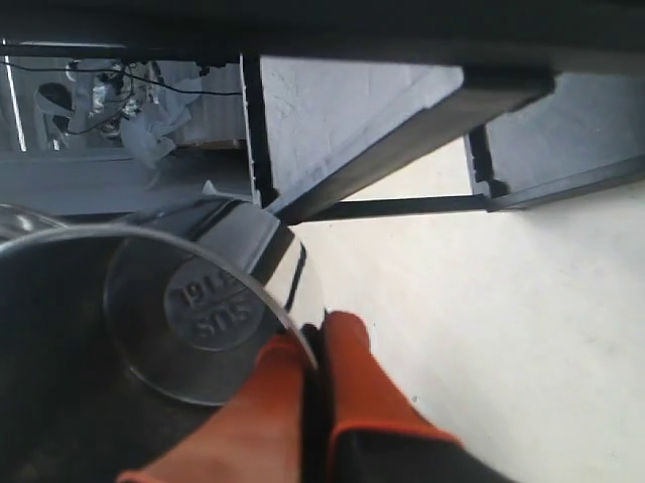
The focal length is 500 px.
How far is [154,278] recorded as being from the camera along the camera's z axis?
15.0 cm

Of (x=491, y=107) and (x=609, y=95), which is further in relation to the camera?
(x=609, y=95)

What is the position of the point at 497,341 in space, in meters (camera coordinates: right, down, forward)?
(0.132, 0.090, 0.375)

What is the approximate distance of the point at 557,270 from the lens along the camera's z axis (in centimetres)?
31.3

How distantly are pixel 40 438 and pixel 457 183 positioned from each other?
13.83 inches

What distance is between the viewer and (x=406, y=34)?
3.41 inches

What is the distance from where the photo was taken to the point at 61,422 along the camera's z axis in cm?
13.5

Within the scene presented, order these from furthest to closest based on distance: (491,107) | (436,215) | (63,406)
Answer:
(436,215) → (63,406) → (491,107)

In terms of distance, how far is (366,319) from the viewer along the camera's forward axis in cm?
62.1

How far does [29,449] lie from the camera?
127 mm

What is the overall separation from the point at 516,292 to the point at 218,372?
26.0cm

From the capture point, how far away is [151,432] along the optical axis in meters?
0.145

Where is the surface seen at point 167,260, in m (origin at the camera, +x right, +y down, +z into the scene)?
(-0.046, 0.012, 0.149)

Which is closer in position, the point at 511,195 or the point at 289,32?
the point at 289,32

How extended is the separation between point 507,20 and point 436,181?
1.176ft

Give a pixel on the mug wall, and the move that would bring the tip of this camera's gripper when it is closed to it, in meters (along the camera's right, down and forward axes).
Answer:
[151,322], offset (-0.052, -0.001, 0.033)

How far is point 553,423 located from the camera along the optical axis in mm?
325

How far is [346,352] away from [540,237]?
0.271m

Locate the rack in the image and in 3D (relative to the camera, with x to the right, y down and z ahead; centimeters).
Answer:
(403,141), at (2.2, -2.2, 13.5)
